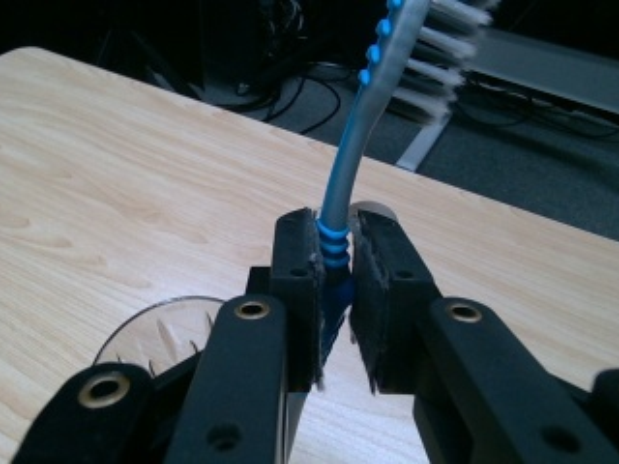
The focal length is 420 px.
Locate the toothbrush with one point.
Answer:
(345, 203)

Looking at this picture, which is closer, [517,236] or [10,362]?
[10,362]

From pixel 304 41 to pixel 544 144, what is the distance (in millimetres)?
1075

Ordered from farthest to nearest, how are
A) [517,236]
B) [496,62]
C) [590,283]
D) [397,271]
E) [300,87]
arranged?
[300,87], [496,62], [517,236], [590,283], [397,271]

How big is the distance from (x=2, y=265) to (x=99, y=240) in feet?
0.239

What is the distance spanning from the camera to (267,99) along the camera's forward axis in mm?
1711

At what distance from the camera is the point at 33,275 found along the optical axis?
319mm

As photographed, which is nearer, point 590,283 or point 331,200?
point 331,200

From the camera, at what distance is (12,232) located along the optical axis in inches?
13.68

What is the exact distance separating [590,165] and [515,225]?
58.12 inches

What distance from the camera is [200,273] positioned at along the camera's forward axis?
1.082 feet

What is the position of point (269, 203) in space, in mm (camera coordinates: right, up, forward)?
(-37, 26, 388)

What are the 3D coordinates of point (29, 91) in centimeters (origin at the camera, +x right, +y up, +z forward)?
(-33.9, 17.0, 49.8)

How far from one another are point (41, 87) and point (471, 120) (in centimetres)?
160.3

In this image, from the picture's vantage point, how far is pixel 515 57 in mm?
1388

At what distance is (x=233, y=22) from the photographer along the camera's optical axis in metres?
1.414

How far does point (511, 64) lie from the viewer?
1409mm

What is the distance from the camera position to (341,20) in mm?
1859
